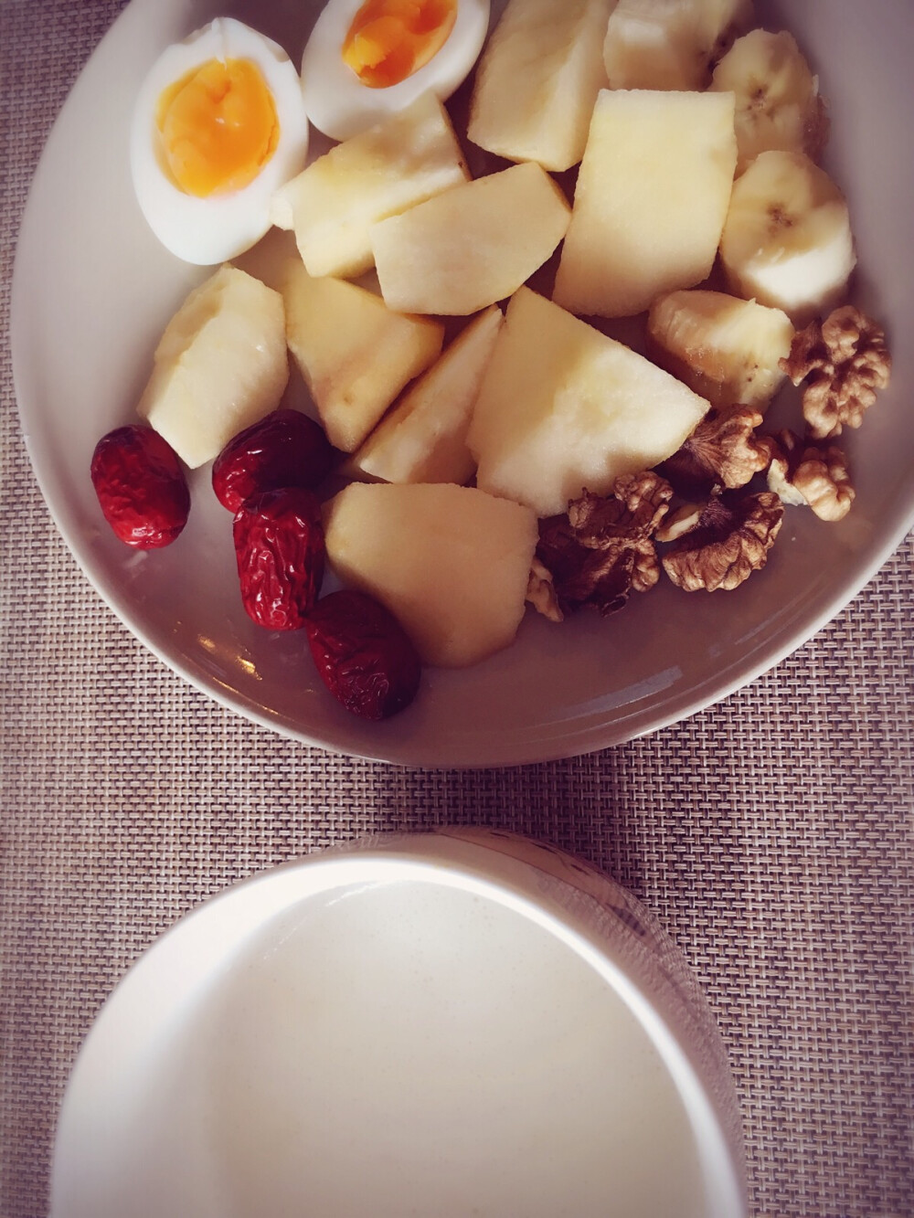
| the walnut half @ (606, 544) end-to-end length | 3.5cm |
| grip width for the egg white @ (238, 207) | 4.1cm |
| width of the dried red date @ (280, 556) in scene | 1.9cm |
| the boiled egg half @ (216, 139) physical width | 4.1cm |
